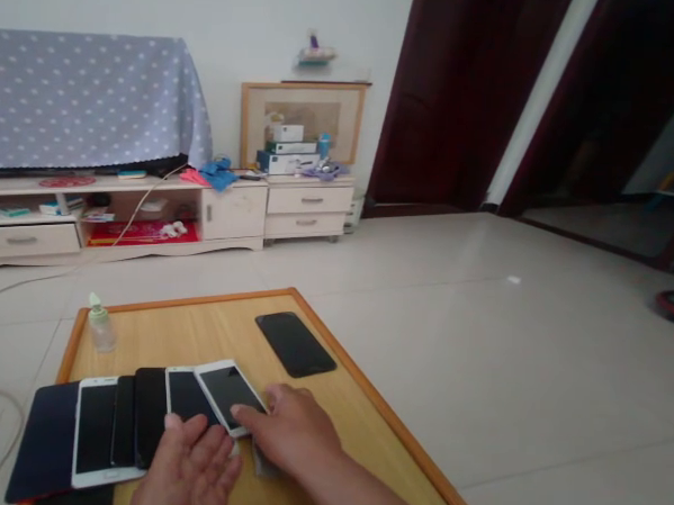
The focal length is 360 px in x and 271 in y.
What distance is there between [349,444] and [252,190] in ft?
4.636

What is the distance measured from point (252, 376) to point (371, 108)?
2065 millimetres

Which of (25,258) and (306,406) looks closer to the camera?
(306,406)

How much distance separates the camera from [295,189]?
1.755 metres

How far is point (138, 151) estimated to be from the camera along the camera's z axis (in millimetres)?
1420

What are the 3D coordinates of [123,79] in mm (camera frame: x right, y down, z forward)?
(-865, -956, 1223)

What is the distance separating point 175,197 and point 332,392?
161.8 cm

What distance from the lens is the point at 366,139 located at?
222.7cm

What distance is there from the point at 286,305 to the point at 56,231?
1.353 meters

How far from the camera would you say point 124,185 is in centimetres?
143.5

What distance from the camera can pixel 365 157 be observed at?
229.1cm

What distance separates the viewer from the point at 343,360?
1.992 ft

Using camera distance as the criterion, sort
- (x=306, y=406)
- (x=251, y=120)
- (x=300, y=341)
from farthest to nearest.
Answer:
(x=251, y=120), (x=300, y=341), (x=306, y=406)

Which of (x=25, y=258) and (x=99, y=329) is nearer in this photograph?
(x=99, y=329)

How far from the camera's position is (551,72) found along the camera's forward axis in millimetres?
2388

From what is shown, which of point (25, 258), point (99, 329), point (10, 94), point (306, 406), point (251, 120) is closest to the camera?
point (306, 406)

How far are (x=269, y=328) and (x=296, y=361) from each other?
9.1cm

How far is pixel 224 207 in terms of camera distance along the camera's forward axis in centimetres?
160.9

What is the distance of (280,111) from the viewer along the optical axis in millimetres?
1890

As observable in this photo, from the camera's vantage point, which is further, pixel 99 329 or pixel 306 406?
pixel 99 329

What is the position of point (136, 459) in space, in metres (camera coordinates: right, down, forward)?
(-0.216, 0.297, 0.378)

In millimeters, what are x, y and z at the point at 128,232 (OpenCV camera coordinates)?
(-1065, -127, 1649)

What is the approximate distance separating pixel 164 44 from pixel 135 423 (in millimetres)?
1669
